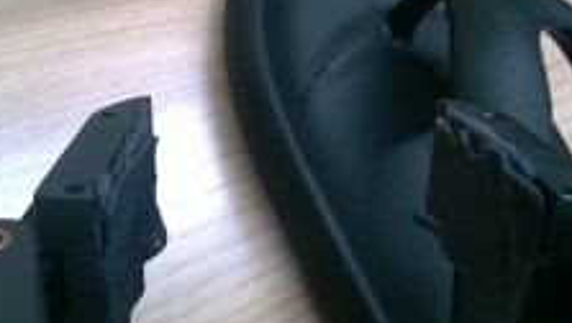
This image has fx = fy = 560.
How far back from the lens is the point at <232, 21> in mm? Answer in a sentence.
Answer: The camera is 179 mm from the point at <232, 21>.
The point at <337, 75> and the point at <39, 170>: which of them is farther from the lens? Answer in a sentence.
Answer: That would be the point at <337, 75>.
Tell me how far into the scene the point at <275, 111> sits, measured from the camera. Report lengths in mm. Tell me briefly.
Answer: Roughly 166 mm.
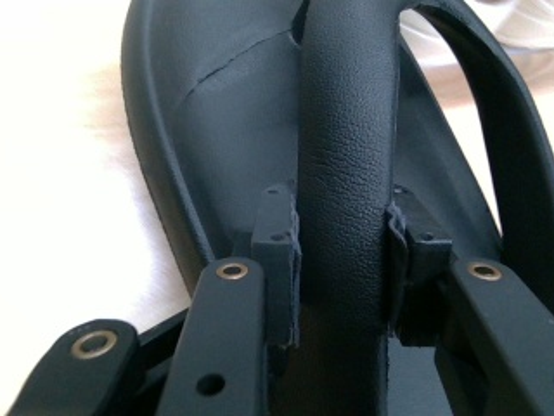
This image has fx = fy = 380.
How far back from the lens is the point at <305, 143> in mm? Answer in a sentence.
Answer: The camera is 96 mm from the point at <305, 143>.
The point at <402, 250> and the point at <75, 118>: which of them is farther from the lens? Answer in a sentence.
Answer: That would be the point at <75, 118>.
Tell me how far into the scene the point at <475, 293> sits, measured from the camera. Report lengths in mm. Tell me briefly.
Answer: Roughly 65 mm.
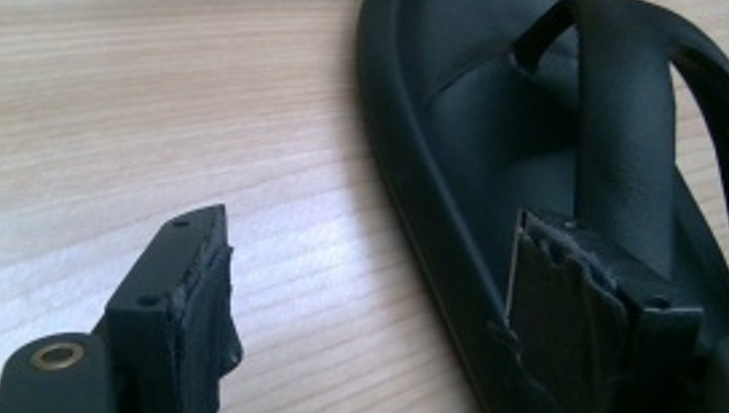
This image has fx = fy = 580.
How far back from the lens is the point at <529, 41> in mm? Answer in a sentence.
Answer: The camera is 217 mm from the point at <529, 41>.
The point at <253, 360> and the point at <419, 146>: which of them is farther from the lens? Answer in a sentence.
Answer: That would be the point at <419, 146>.
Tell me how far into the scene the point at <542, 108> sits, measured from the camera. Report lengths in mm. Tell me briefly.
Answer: Roughly 217 mm.
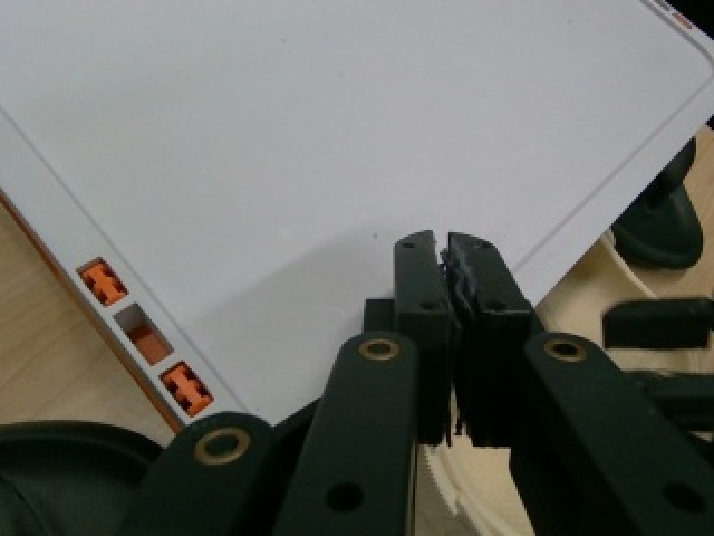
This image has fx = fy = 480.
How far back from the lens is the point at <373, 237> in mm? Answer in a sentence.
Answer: The camera is 115 mm from the point at <373, 237>.
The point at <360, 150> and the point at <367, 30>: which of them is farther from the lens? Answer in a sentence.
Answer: That would be the point at <367, 30>.
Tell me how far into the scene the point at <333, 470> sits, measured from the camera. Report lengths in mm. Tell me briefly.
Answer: Roughly 51 mm.
